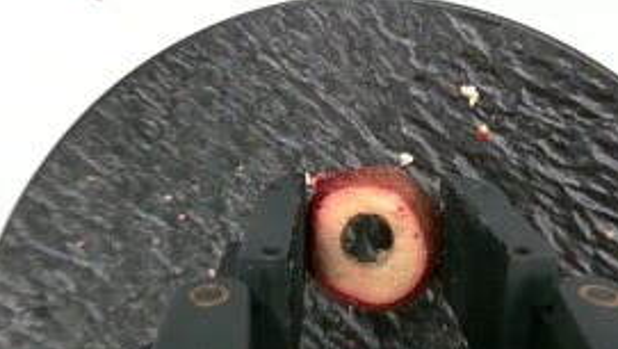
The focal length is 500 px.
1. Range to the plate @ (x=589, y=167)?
approx. 4.7 inches
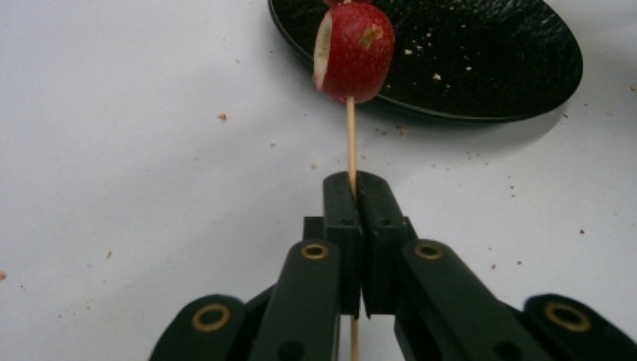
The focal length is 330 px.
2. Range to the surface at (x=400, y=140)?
approx. 7.0 inches
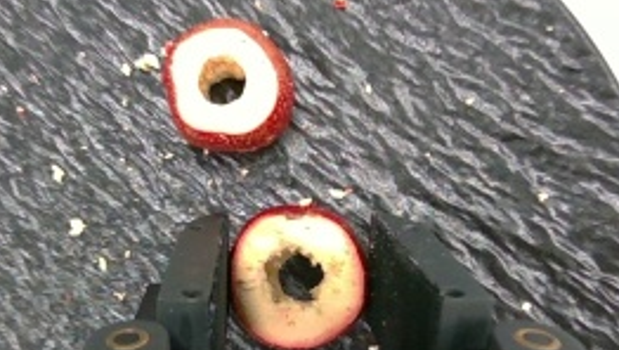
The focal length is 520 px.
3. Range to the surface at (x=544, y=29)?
approx. 4.8 inches
